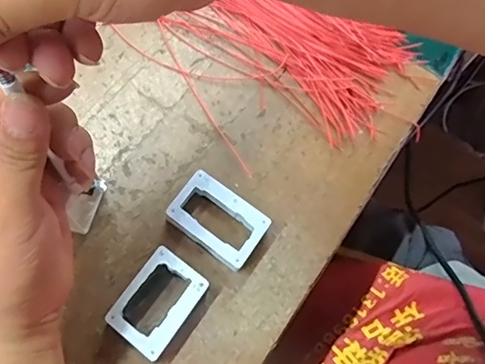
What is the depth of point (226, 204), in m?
0.322
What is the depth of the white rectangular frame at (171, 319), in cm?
30.6
